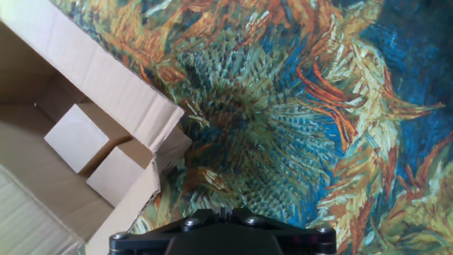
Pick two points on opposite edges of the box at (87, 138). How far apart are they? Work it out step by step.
Physical size ≈ 6.8 cm
Endpoints: (64, 114), (105, 156)
Size in pixels = √((105 - 64)² + (156 - 114)²) = 59 px
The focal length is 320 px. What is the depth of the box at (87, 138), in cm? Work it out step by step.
Distance from the camera = focal length · physical size / size in pixels = 320 · 6.8 / 59 = 36.9 cm
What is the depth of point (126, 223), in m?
0.26
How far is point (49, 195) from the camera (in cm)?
32.1
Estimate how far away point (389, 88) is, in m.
0.40
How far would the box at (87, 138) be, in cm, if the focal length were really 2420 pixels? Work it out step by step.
Distance from the camera = focal length · physical size / size in pixels = 2420 · 6.8 / 59 = 278.9 cm
